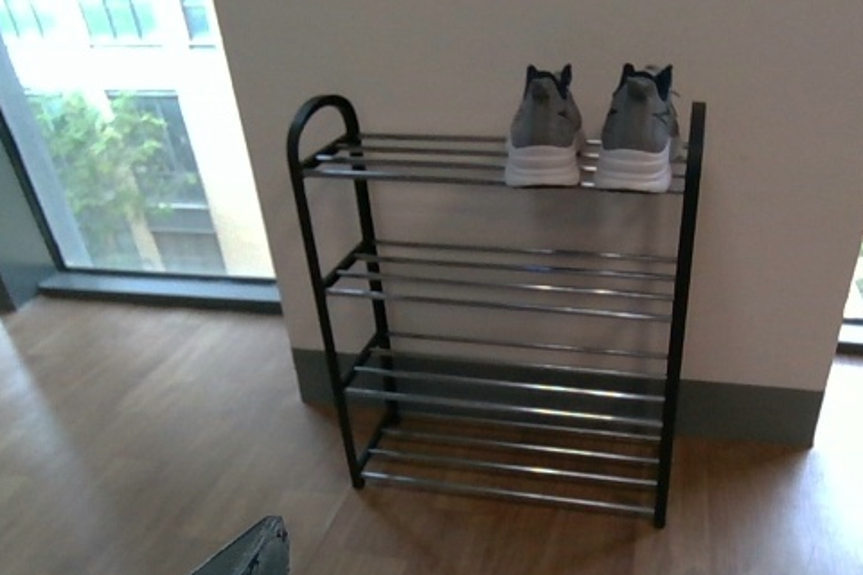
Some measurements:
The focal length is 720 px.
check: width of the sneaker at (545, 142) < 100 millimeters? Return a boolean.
true

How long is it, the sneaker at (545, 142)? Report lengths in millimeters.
120 millimeters

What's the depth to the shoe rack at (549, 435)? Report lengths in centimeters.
123.0 centimeters

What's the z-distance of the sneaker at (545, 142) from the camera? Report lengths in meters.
0.768 meters

